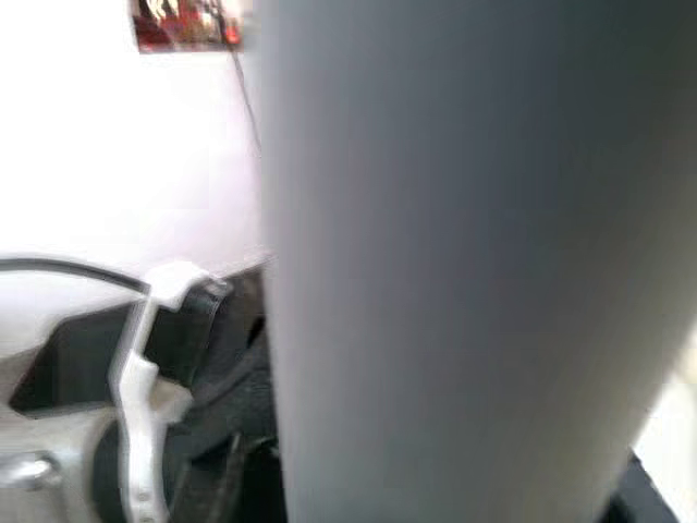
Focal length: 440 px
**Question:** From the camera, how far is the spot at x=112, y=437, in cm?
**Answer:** approx. 16.4 centimeters

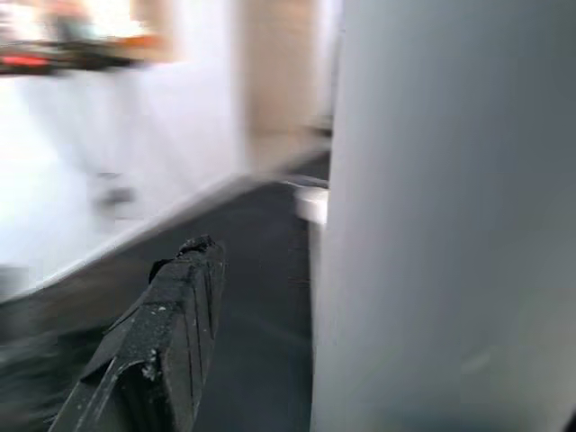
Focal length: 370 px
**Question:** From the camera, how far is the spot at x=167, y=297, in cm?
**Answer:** approx. 7.4 centimeters

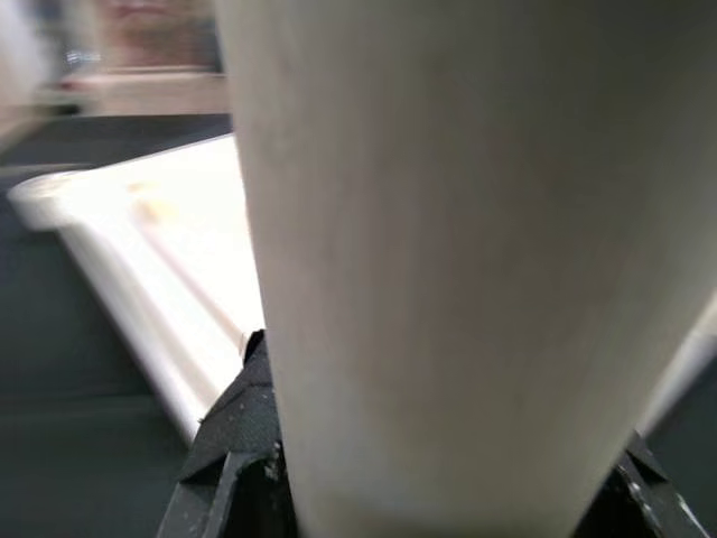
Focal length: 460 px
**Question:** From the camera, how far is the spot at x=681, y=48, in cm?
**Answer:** approx. 3.9 centimeters

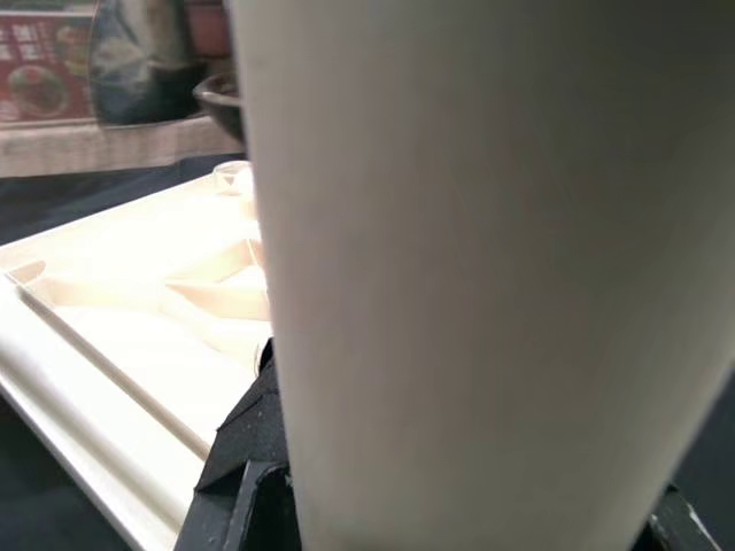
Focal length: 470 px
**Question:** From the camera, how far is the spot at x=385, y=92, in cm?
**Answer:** approx. 4.2 centimeters

